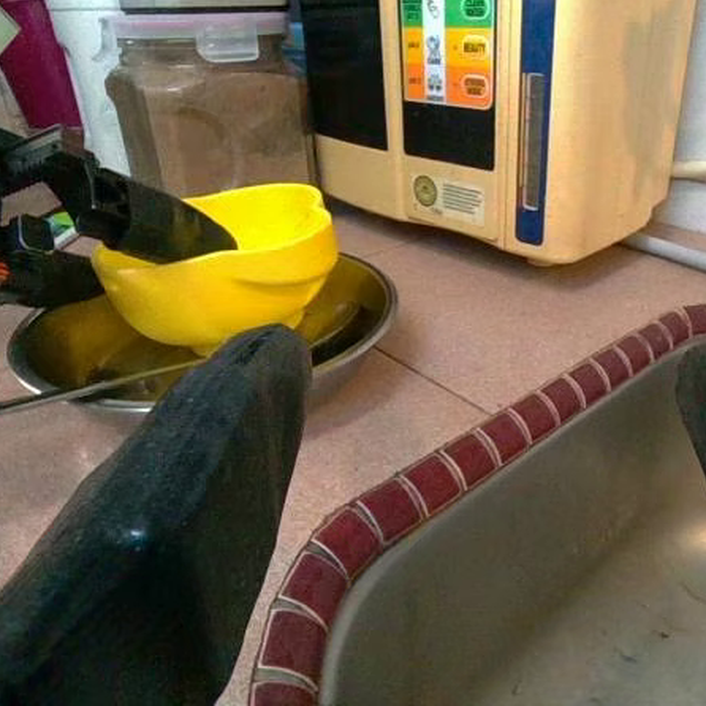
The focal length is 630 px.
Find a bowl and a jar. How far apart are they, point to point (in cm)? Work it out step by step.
Bowl: at (200, 301), depth ≈ 25.0 cm
Jar: at (206, 95), depth ≈ 38.9 cm
Offset in the image plane ≈ 14.0 cm
Depth offset = 38.9 - 25.0 = 13.9 cm
Total distance = sqrt(offset in the image plane^2 + depth offset^2) = sqrt(14.0^2 + 13.9^2) = 19.7 cm
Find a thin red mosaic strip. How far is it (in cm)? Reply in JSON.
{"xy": [347, 538], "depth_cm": 20.3}
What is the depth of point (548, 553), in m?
0.293
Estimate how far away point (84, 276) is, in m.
0.252
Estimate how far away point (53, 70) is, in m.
0.556
